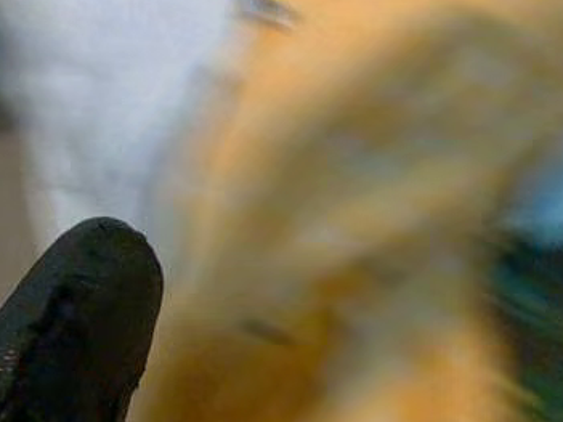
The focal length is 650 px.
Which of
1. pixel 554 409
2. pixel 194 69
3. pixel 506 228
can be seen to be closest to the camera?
pixel 554 409

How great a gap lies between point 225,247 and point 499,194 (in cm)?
10.4

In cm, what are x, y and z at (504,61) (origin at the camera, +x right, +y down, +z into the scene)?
(7.5, -5.0, 21.5)

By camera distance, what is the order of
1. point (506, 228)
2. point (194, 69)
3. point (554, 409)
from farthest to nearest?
point (194, 69) > point (506, 228) > point (554, 409)

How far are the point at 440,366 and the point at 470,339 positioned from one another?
15 millimetres

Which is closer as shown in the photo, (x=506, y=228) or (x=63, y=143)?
(x=506, y=228)

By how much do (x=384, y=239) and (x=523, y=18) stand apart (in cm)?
9.0

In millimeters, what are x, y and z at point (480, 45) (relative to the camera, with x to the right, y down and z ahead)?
(66, -55, 211)

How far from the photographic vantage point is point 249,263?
202 millimetres

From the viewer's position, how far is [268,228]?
0.667ft

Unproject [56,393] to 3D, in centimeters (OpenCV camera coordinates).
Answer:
(-2.3, 1.9, 6.9)

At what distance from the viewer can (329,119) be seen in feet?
0.669

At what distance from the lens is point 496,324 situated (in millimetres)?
227

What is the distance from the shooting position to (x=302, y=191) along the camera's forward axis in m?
0.206

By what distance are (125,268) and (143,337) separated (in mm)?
11

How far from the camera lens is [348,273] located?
21.9cm

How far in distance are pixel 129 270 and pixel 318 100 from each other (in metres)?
0.124

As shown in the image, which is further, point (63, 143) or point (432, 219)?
point (63, 143)

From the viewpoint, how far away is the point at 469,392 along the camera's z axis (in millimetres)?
214

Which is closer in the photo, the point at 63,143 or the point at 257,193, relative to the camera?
the point at 257,193

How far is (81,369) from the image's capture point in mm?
73

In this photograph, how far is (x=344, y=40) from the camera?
8.41 inches
